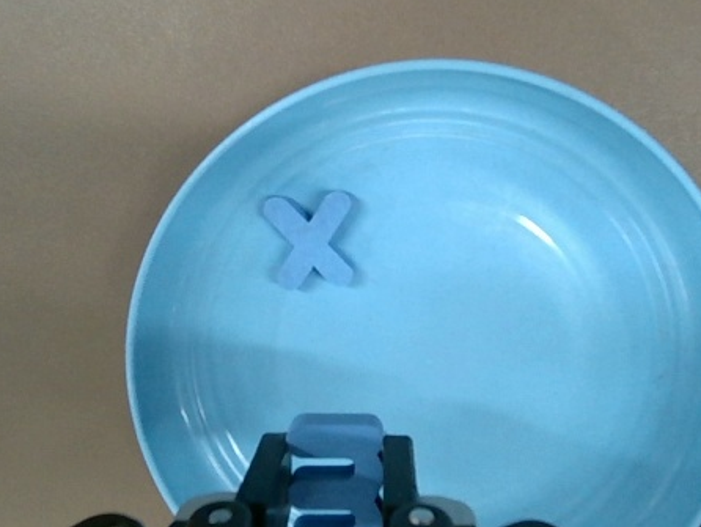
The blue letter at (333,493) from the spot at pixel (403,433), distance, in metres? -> 0.075 metres or so.
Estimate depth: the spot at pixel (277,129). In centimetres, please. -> Looks like 18.6 centimetres.
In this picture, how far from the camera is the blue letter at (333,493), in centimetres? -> About 14.7 centimetres from the camera.
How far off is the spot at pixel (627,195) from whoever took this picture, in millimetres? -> Depth: 187 millimetres.
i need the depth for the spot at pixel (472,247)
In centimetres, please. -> Its depth is about 20.4 centimetres.
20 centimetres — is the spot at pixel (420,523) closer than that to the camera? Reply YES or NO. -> YES
